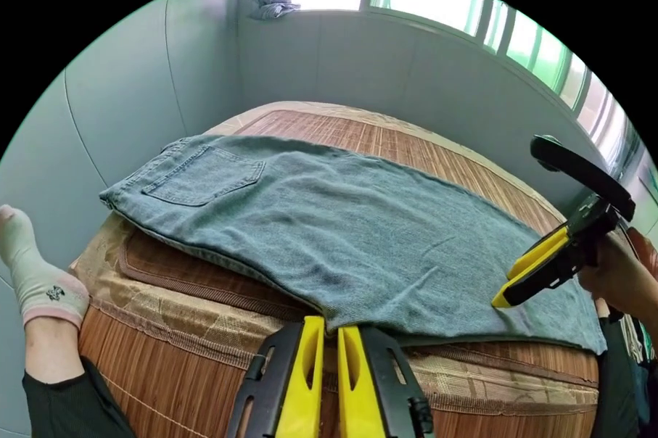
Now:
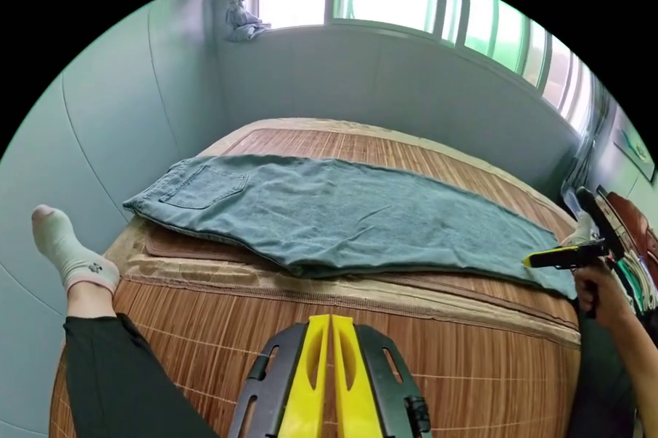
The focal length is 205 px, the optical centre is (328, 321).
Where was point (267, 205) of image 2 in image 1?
[293, 212]
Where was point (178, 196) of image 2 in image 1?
[167, 186]
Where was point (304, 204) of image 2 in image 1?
[346, 215]
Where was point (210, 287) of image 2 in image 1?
[204, 348]
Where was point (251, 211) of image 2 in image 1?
[269, 218]
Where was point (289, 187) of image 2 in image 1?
[323, 185]
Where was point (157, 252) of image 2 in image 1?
[132, 273]
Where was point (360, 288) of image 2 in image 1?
[427, 371]
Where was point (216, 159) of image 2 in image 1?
[224, 139]
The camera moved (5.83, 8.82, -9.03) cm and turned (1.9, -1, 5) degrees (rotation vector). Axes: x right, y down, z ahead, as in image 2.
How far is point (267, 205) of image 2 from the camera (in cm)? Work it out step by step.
Same point in image 1: (293, 212)
Lens distortion: too large to triangulate
Estimated depth: about 32.1 cm
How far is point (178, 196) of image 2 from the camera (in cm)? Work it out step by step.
Same point in image 1: (167, 186)
Lens distortion: too large to triangulate
Estimated depth: about 30.5 cm
